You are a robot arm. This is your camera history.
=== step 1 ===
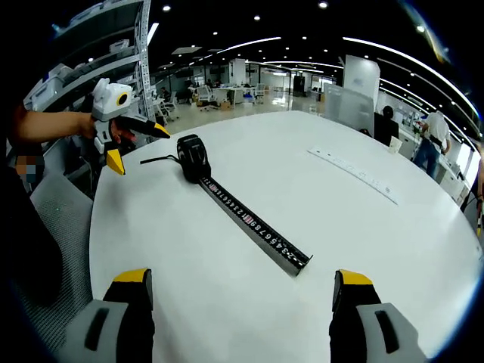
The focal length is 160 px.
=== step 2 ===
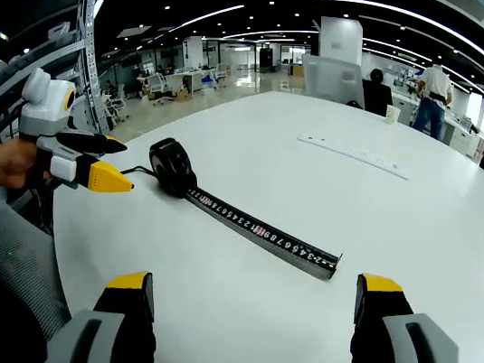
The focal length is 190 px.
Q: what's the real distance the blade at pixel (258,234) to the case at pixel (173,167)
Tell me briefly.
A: 0.159 m or so.
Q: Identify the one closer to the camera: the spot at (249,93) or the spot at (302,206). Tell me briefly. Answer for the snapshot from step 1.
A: The spot at (302,206) sits closer.
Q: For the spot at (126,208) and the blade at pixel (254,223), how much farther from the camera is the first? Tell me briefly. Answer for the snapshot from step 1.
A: 0.038 m farther.
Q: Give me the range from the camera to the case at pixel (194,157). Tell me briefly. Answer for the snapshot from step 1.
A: The depth is 0.284 m.
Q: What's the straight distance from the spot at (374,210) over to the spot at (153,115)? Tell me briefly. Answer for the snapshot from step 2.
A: I get 4.091 m.
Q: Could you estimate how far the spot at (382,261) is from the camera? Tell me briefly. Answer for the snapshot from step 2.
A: Roughly 0.178 m.
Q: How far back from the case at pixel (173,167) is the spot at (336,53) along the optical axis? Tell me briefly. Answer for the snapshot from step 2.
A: My estimate is 3.714 m.
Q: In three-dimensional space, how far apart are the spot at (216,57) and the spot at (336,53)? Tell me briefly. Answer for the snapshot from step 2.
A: I get 3.544 m.
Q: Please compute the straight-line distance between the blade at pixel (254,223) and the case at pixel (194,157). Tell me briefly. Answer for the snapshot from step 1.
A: Straight line: 0.165 m.
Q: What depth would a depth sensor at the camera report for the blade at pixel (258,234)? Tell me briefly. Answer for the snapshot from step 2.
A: Depth: 0.225 m.
